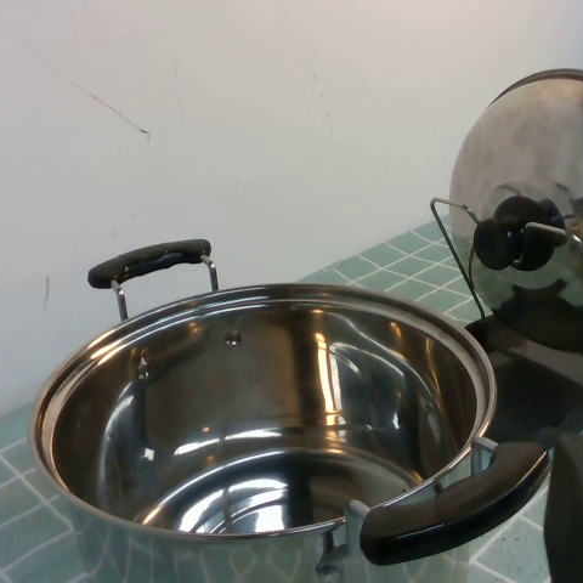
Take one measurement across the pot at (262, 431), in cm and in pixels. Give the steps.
Physical size ~ 22.2 cm
Edge pixels: (34, 411), (493, 411)
Size in pixels = 493 - 34 = 459 px
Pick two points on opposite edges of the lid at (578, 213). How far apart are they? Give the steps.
Physical size ~ 20.8 cm
Edge pixels: (578, 71), (578, 349)
Size in pixels = 349 - 71 = 278 px
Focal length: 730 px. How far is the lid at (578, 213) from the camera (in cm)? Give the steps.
Distance from the camera = focal length * physical size / size in pixels = 730 * 20.8 / 278 = 54.6 cm
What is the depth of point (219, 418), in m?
0.48
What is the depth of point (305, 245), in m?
0.81
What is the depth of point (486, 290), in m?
0.62
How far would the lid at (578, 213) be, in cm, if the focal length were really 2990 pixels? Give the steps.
Distance from the camera = focal length * physical size / size in pixels = 2990 * 20.8 / 278 = 223.7 cm
